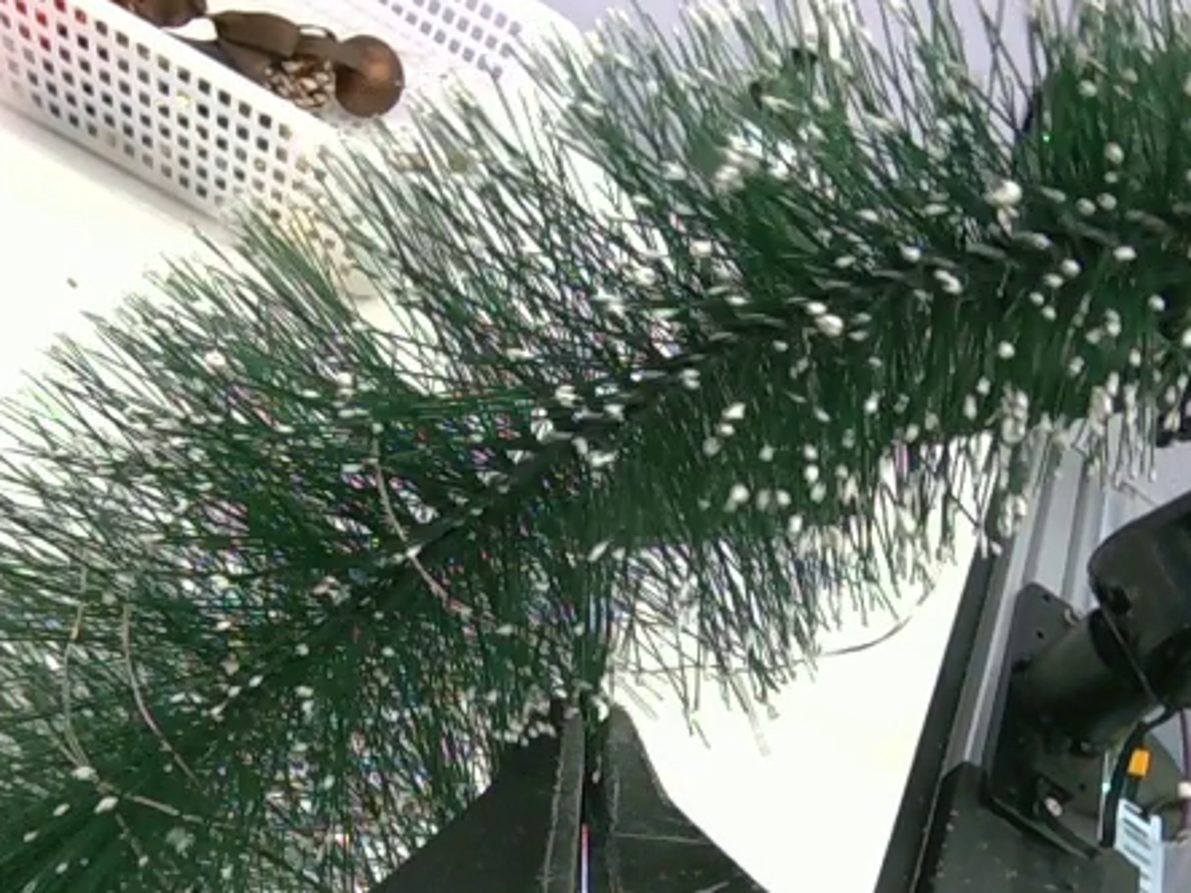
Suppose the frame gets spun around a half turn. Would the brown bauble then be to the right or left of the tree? Right
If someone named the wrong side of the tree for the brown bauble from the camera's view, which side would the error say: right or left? Right
